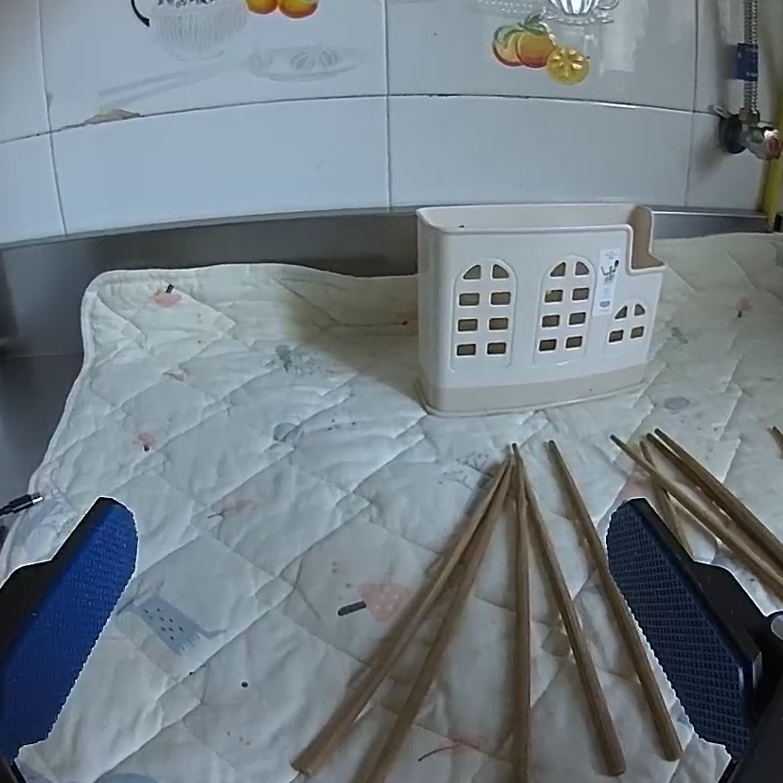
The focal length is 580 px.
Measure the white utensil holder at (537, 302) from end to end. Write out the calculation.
True span ≈ 15.7 cm
Edges: (539, 205), (543, 406)
Apparent span = √((543 − 539)² + (406 − 205)²) = 201 px
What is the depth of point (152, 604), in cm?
27.2
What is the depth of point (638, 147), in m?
0.541
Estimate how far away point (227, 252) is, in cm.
53.4
